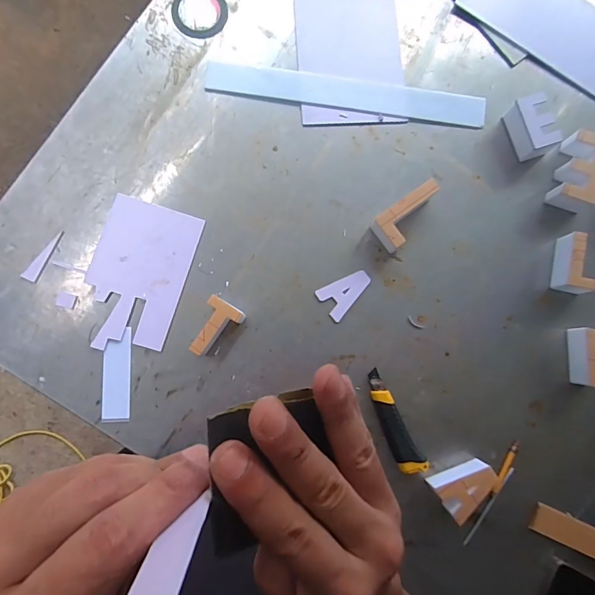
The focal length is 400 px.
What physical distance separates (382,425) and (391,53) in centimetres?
60.8

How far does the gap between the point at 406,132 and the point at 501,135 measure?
0.167 meters

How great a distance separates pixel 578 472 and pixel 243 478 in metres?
0.664

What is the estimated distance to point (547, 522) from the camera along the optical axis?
0.576 meters

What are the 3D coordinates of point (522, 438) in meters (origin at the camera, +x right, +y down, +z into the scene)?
(0.345, 0.216, 0.596)

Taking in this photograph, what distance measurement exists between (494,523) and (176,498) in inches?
23.24

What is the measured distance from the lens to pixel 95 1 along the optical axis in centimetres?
155.4

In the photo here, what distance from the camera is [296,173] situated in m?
0.642

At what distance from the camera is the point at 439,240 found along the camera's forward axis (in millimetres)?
631

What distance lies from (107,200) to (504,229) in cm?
63.0

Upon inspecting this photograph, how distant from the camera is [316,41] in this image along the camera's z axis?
2.196 ft

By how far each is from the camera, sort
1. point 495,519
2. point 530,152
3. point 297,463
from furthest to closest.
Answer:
point 530,152, point 495,519, point 297,463

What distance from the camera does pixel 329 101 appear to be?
25.80 inches

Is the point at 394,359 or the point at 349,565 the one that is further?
the point at 394,359

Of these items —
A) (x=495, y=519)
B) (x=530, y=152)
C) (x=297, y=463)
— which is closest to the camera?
(x=297, y=463)

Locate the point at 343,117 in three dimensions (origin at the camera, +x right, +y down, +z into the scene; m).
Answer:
(0.076, -0.295, 0.656)

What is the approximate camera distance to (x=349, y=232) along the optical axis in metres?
0.631

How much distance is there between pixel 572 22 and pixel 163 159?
740 mm

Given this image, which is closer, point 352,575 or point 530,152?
point 352,575

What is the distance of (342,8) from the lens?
672 mm

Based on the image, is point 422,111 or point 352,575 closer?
point 352,575

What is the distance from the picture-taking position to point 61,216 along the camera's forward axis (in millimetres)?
625

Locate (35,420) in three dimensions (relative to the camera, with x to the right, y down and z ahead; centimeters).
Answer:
(-88.3, 41.6, 136.3)
